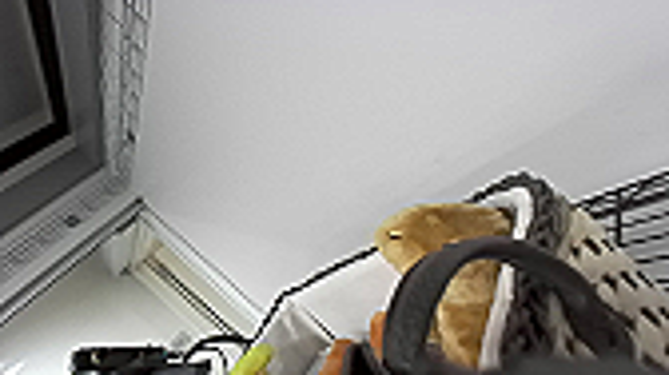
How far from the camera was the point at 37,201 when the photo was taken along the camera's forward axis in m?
1.219

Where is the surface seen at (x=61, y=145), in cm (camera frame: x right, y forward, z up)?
(-98.4, 129.1, 16.8)

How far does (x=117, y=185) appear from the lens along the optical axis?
1335 mm

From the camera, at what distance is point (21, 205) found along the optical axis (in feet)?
3.916

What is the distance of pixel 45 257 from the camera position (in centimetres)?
117.4

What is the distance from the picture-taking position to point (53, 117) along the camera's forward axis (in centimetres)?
129.0

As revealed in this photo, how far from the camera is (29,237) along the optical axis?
1178 mm

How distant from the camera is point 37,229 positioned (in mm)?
1194

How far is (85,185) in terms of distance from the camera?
1.293 metres

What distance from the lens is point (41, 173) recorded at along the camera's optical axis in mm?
1249
